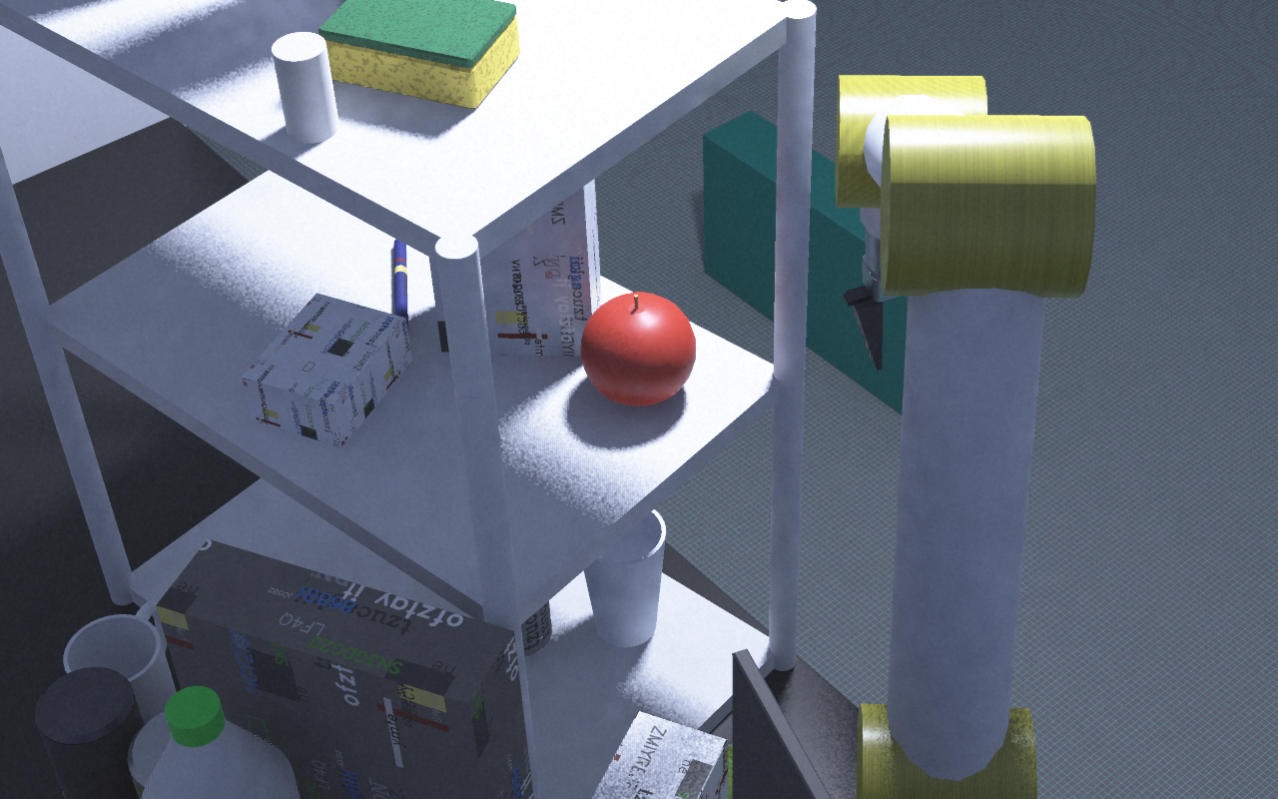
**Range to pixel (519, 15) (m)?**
Depth: 1.10 m.

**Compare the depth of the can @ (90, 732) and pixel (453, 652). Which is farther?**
The can @ (90, 732).

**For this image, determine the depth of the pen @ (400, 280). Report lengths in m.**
1.36 m.

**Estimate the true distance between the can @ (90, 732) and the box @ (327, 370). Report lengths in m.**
Around 0.30 m.

